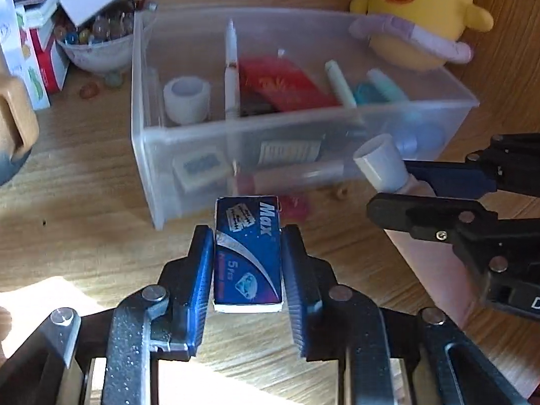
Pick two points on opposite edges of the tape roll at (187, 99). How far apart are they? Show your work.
Actual size: about 3.7 cm
Edge pixels: (164, 102), (210, 99)
Apparent size = sqrt((210 - 164)^2 + (102 - 99)^2) = 46 px
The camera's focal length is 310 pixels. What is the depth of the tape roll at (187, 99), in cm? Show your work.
Depth = focal length * actual size / apparent size = 310 * 3.7 / 46 = 24.9 cm
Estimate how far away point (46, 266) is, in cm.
15.5
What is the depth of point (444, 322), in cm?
6.1
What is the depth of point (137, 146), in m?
0.13
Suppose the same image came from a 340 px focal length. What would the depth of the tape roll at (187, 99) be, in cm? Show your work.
Depth = focal length * actual size / apparent size = 340 * 3.7 / 46 = 27.3 cm
